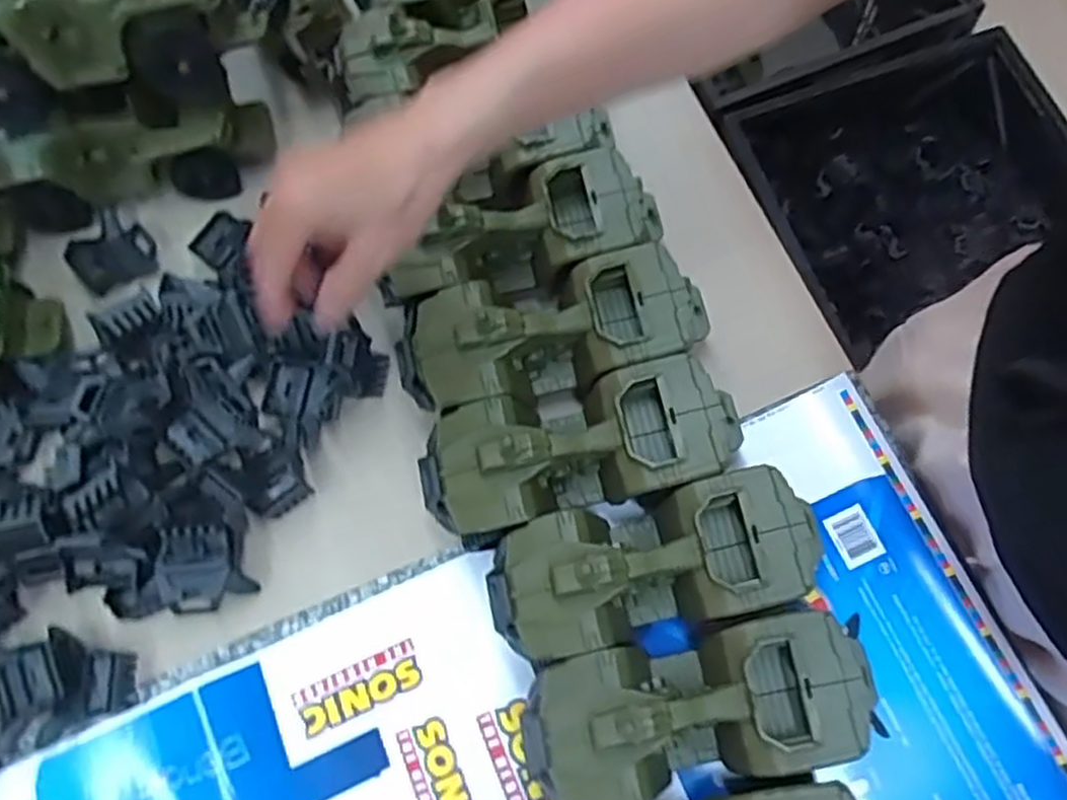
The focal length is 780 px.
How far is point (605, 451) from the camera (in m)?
0.452
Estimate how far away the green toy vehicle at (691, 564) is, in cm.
46.7
